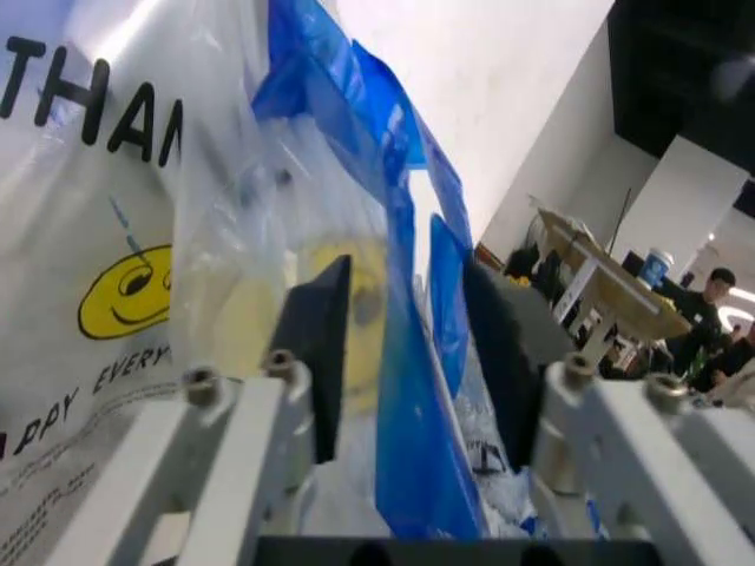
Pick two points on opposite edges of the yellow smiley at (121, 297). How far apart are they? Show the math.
Physical size ~ 5.7 cm
Endpoints: (78, 313), (169, 280)
Apparent size = sqrt((169 - 78)**2 + (313 - 280)**2) = 97 px
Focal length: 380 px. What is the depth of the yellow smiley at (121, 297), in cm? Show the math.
Distance from the camera = focal length * physical size / apparent size = 380 * 5.7 / 97 = 22.3 cm
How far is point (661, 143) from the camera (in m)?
4.961
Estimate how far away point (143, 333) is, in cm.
27.2
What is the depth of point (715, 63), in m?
3.903
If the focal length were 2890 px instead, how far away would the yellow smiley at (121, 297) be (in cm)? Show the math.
Distance from the camera = focal length * physical size / apparent size = 2890 * 5.7 / 97 = 169.8 cm
